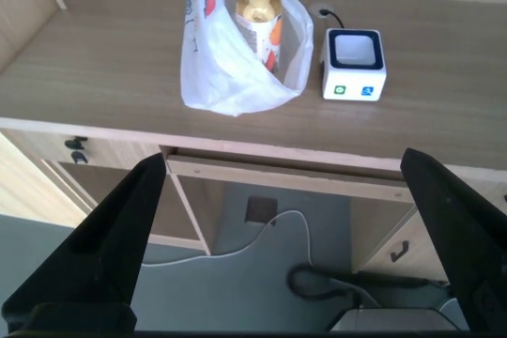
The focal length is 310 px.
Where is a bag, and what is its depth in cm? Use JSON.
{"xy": [229, 84], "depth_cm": 44.1}
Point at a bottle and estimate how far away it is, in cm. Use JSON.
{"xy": [258, 15], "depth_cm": 44.4}
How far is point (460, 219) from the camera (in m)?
0.093
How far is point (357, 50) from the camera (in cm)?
51.1
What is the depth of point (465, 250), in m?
0.091
